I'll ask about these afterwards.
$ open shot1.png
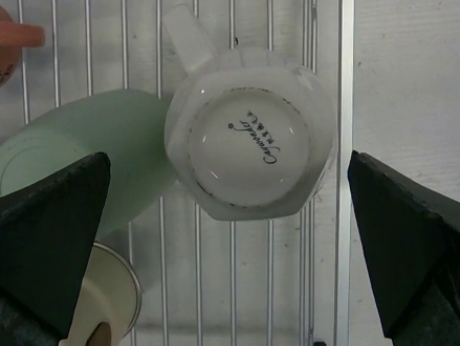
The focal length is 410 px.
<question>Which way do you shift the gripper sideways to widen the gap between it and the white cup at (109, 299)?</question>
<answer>Right</answer>
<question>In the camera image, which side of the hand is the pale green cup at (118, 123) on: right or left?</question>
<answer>Left</answer>
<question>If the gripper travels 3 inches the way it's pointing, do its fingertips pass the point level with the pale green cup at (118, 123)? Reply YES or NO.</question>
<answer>YES</answer>
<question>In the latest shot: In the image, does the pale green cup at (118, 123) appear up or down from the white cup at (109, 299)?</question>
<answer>Up</answer>
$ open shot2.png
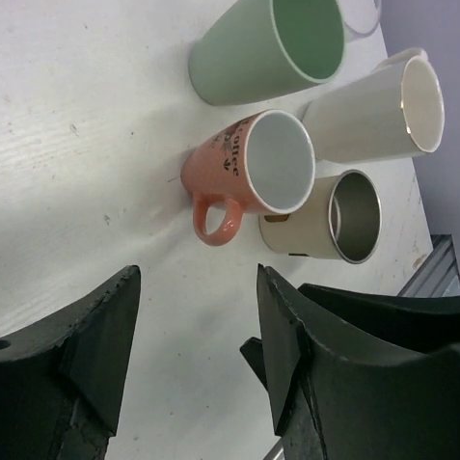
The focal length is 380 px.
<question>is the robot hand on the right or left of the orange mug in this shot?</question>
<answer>Left</answer>
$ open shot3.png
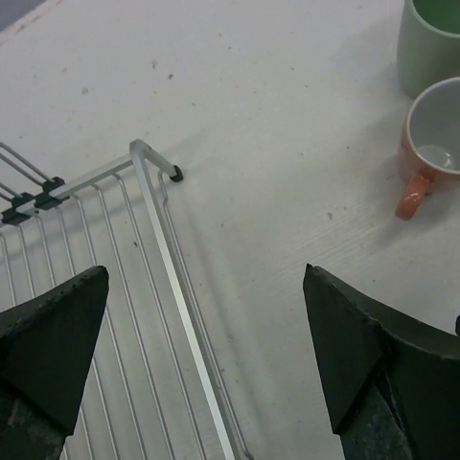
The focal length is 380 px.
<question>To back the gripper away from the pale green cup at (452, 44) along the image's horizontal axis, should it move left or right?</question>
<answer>Left</answer>
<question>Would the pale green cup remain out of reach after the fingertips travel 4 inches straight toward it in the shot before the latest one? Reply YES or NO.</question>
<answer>YES</answer>
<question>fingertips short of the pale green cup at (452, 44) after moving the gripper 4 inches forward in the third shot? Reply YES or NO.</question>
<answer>YES</answer>
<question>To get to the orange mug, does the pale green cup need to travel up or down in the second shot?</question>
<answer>Down</answer>
